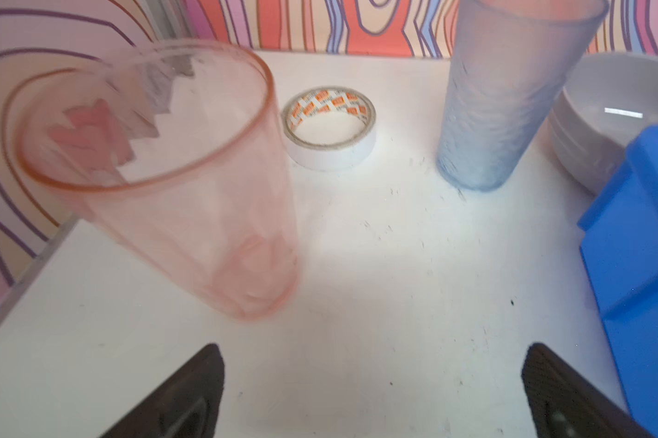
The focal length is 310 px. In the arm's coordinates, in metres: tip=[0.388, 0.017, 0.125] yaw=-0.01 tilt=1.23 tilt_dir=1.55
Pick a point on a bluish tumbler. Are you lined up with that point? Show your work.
Bluish tumbler: pixel (509, 82)
Spot straight below the gripper: (364, 427)
Gap right in the picture ≈ 0.084 m
Gap up in the picture ≈ 0.142 m
Picture right, in the arm's axes = (cos(yaw), sin(yaw)) = (cos(-0.01), sin(-0.01)) = (1.000, -0.010)
Picture up, in the arm's axes = (-sin(yaw), cos(yaw)) = (0.010, 1.000)
Move = gap right × picture right + gap up × picture up = 0.084 × (1.000, -0.010) + 0.142 × (0.010, 1.000) = (0.085, 0.141) m
Target = tip + move = (0.388, 0.017) + (0.085, 0.141) = (0.473, 0.158) m
Distance to move = √(0.085² + 0.141²) = 0.165 m
Lined up (within 0.02 m)? 0.165 ≥ 0.02, so no
